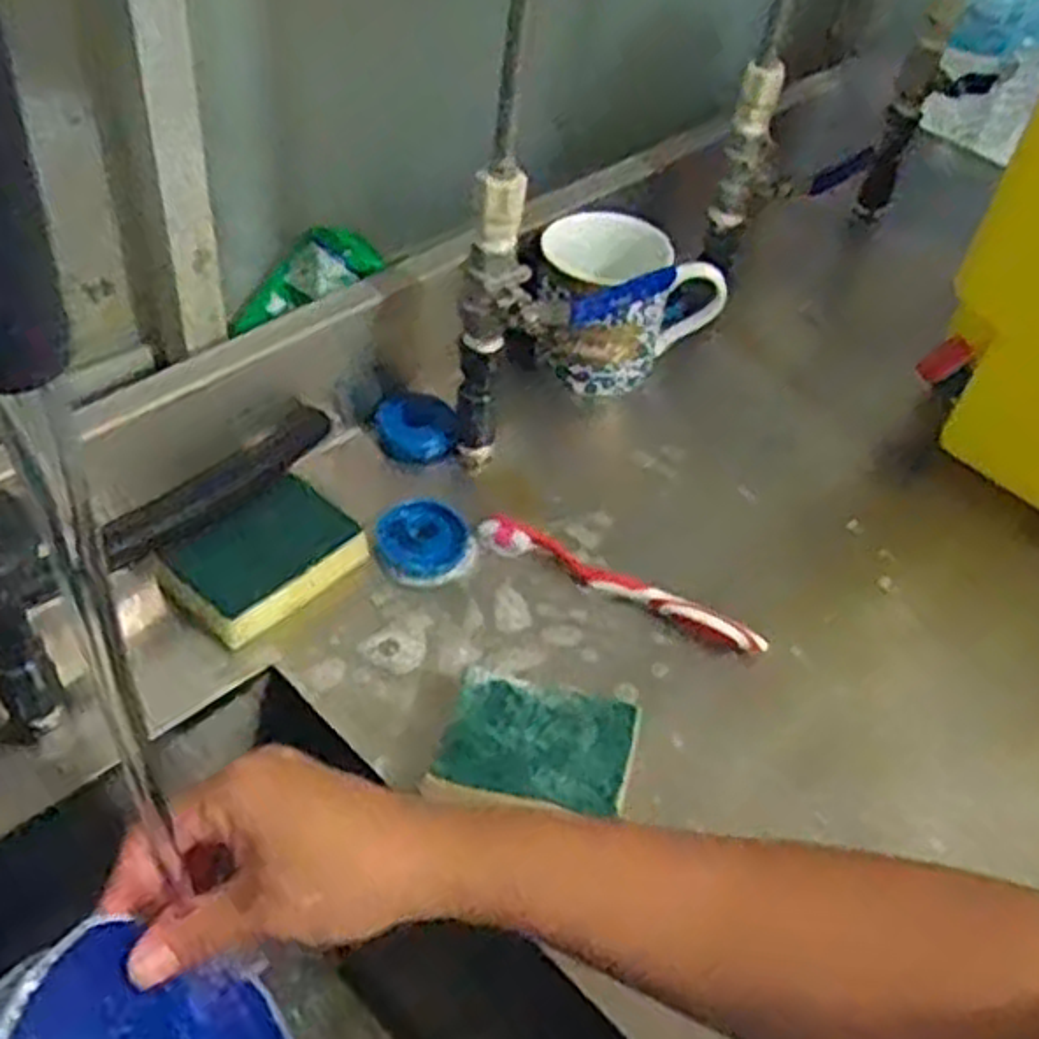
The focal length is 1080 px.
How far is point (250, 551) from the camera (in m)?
0.618
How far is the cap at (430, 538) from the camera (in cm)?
66.3
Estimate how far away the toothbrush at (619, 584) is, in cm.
65.2
